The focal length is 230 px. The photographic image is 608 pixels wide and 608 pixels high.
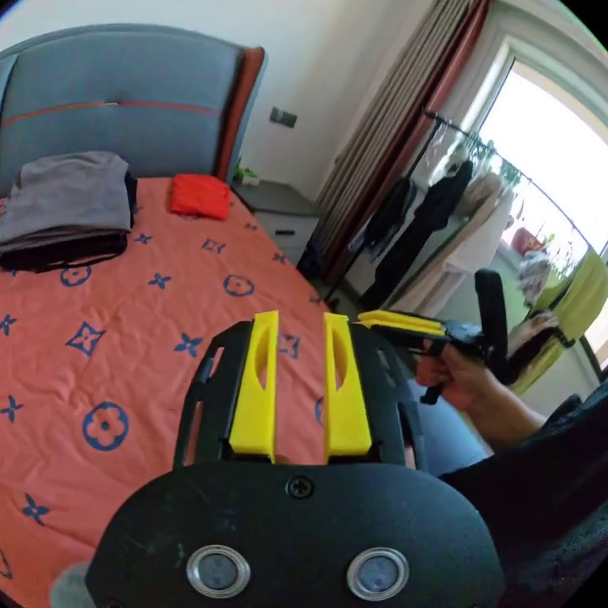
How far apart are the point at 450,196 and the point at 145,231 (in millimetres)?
1038

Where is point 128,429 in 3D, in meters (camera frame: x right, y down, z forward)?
(-0.248, 0.177, 0.231)

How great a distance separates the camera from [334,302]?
66.70 inches

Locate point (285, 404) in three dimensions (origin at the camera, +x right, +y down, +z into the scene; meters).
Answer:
(-0.031, 0.175, 0.374)

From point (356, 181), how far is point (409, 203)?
20.26 inches

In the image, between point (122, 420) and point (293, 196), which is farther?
point (293, 196)

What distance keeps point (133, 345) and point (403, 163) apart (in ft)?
5.343

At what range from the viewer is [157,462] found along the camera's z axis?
222 mm

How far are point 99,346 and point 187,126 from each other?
0.907 metres

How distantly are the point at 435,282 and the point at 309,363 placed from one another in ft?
2.124

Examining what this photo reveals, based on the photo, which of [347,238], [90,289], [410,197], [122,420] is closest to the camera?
[122,420]

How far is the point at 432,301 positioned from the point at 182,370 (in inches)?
35.67

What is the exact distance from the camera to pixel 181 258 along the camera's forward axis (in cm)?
51.4

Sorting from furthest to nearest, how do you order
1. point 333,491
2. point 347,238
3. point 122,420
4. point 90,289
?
point 347,238 → point 90,289 → point 122,420 → point 333,491

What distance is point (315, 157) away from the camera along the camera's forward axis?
1423 millimetres

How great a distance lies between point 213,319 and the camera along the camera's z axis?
43.8 cm

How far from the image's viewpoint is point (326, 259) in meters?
1.781

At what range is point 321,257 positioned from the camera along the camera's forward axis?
5.705 feet

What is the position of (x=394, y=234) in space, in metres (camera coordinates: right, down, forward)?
(0.525, -0.402, 1.240)

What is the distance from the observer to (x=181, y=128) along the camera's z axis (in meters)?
0.682

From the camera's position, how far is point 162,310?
39.5cm

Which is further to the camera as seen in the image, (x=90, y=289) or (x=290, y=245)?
(x=290, y=245)

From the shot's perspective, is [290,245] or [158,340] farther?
[290,245]
